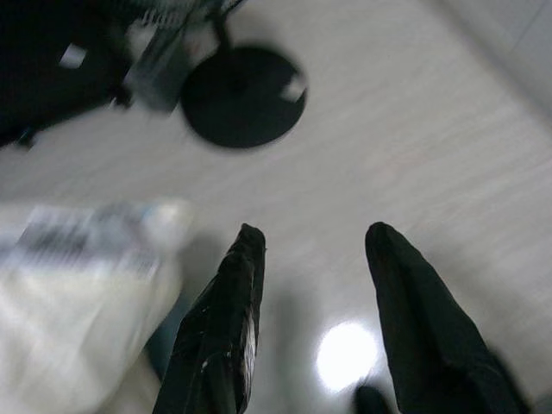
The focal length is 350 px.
The camera is separated from the point at <498, 134> by 79.5 cm.
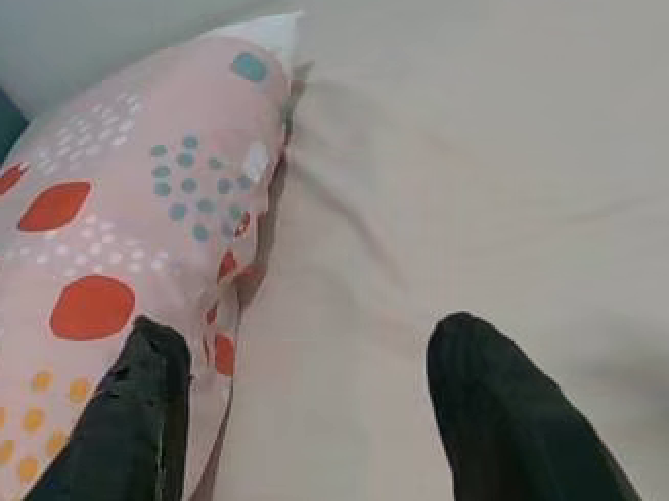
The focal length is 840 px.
The camera is separated from the point at <375, 185> by 74.3 cm.
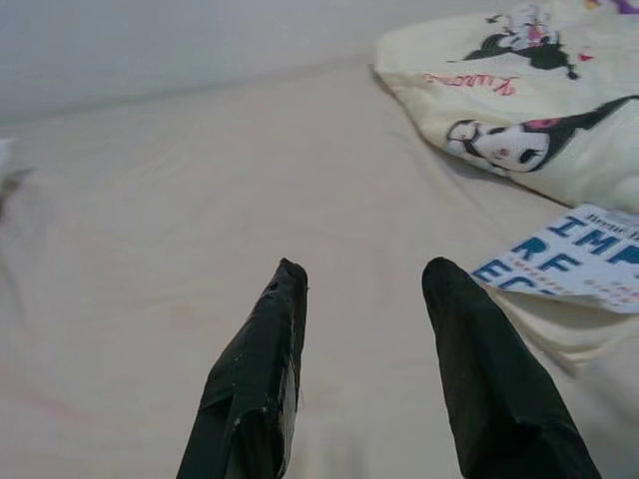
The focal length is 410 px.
The camera is separated from the point at <33, 103> by 88.4 cm.
